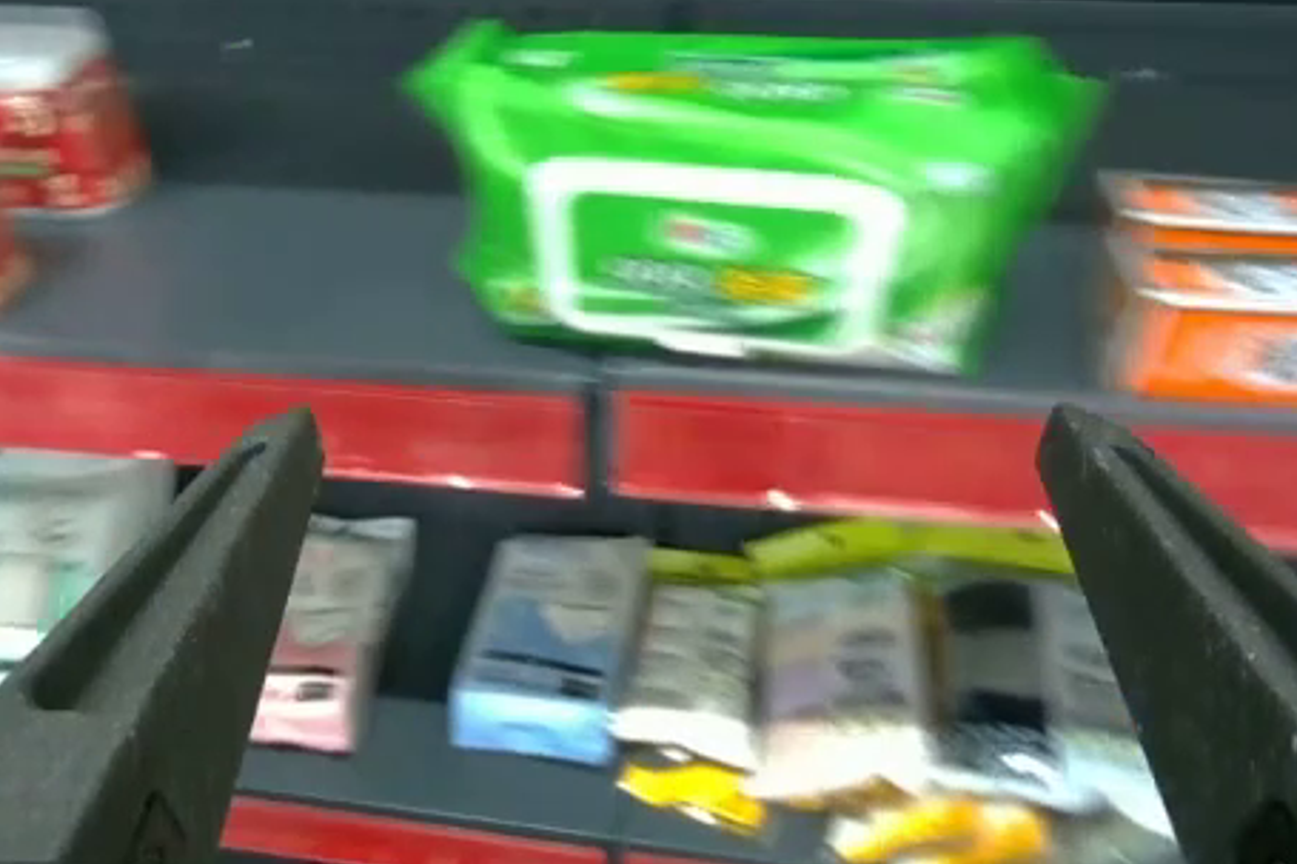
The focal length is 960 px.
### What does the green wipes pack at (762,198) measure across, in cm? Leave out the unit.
10.8

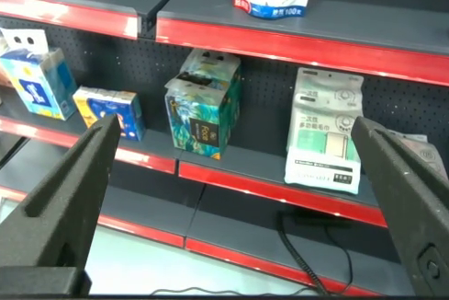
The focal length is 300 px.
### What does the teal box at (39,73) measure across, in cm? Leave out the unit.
15.4

